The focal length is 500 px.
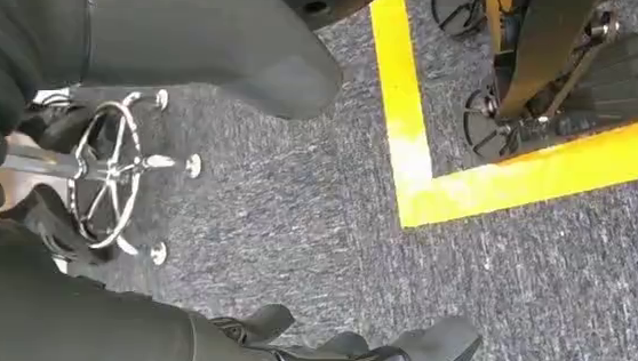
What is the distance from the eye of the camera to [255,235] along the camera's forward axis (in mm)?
881

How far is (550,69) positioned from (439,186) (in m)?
0.29

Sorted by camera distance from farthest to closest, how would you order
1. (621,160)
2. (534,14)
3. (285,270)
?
(285,270) → (621,160) → (534,14)

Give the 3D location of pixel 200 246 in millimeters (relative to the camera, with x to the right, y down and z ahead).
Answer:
(-228, 128, 967)

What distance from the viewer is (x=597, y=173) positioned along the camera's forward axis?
0.55 metres

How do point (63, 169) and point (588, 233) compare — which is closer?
point (588, 233)

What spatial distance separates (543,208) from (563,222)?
0.093ft

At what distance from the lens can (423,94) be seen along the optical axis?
0.71 m

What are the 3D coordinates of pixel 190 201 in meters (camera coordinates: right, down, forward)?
(-0.255, 0.043, 1.001)

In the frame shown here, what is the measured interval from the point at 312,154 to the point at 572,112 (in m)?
0.40

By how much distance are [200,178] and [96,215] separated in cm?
40.0

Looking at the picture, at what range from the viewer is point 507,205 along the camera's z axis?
24.23 inches

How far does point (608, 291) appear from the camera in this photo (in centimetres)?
52.8

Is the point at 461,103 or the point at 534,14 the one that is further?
the point at 461,103

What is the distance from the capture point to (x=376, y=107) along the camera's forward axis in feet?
2.50

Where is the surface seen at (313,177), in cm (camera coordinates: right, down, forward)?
(-0.7, -0.4, 81.7)

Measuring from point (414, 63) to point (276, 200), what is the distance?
325 millimetres

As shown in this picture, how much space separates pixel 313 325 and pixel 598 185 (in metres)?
0.46

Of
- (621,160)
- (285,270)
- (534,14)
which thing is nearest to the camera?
(534,14)

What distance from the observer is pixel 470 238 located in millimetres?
638

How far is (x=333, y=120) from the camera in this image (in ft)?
2.65

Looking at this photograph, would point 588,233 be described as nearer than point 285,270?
Yes

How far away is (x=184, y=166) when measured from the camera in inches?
40.30
